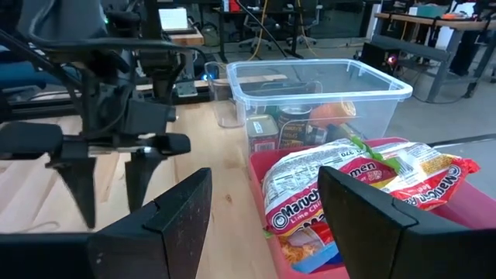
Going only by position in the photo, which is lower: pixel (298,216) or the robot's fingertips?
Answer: In the photo, pixel (298,216) appears lower than the robot's fingertips.
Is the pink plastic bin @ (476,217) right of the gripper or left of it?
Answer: Aligning the TCP with the pink plastic bin @ (476,217) requires a shift to the right.
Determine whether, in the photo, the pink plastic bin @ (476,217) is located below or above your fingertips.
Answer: In the photo, the pink plastic bin @ (476,217) is below the fingertips.
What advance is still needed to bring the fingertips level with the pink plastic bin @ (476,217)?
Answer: The forward distance from the fingertips along the gripper's axis to the pink plastic bin @ (476,217) is 0.163 meters.
